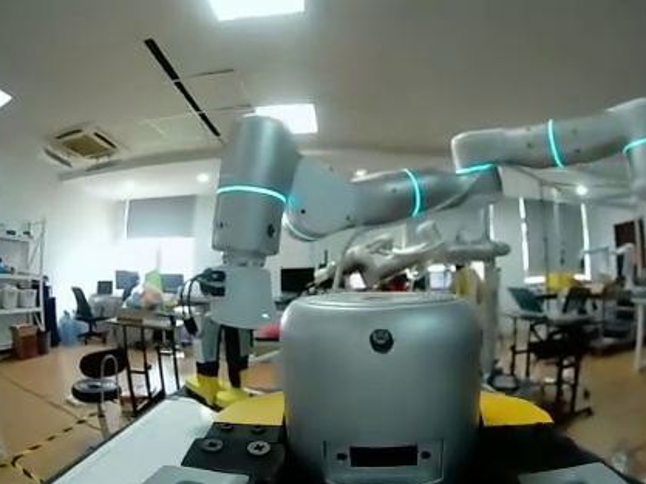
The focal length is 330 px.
Now find how far the surface at 209,11 is from the surface at 527,74. The vector from the surface at 527,74 to the surface at 209,11 has a length of 2.44 meters.
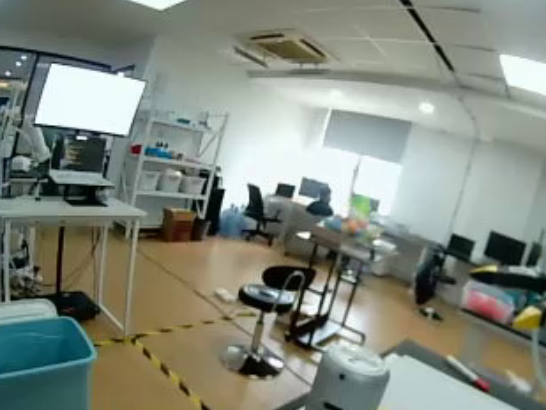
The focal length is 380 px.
Now find how far the surface at 456,62 is from the surface at 163,22. The vector from the surface at 163,22 to the surface at 456,62 has a length of 3.17 meters.
